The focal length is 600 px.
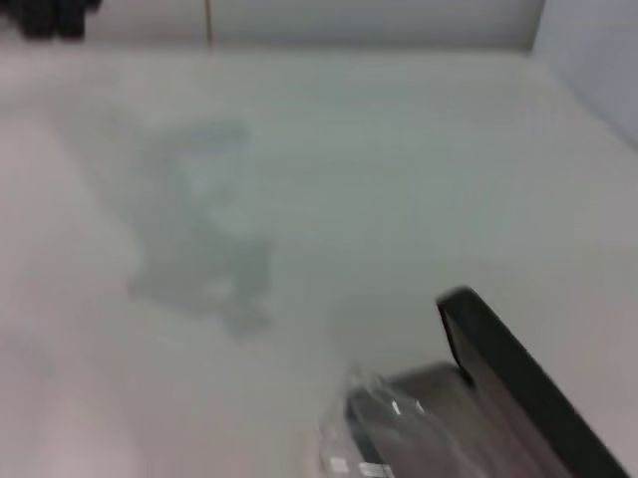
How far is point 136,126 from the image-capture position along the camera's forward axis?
0.463 meters

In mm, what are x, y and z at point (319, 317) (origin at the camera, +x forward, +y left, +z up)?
(354, 4, -45)

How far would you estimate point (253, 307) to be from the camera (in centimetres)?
35.2

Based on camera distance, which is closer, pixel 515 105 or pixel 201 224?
pixel 201 224

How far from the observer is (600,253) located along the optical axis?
0.435 metres

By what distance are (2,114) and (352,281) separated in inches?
11.42

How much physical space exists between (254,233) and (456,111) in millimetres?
256

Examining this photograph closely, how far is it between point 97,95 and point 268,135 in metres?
0.141

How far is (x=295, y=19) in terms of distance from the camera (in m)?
0.659

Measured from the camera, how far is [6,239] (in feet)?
1.180

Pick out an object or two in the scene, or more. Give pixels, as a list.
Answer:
- glasses [364, 424]

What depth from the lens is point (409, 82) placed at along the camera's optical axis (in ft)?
1.913

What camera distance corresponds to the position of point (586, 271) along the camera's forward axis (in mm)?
420

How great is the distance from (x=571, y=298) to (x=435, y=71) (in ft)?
0.978

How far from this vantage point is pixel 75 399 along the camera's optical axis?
29.3 cm

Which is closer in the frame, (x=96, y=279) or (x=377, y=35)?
(x=96, y=279)

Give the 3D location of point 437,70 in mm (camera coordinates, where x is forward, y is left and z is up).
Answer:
(609, -112, 171)

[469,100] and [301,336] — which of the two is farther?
[469,100]
